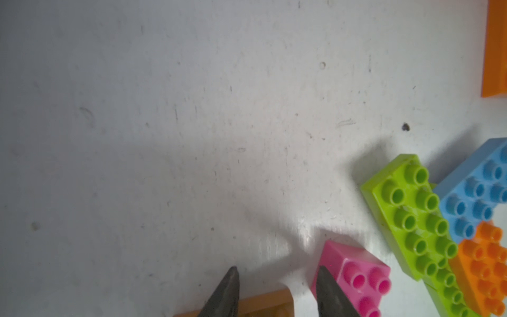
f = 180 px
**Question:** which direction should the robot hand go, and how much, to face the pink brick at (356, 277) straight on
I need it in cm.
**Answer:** right: 4.7, down: 0.2

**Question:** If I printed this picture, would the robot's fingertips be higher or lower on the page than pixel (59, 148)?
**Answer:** lower

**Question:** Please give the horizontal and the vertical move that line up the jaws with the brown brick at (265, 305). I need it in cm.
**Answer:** left: 0.1, down: 1.4

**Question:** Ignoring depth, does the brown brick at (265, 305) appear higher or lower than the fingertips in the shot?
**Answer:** lower

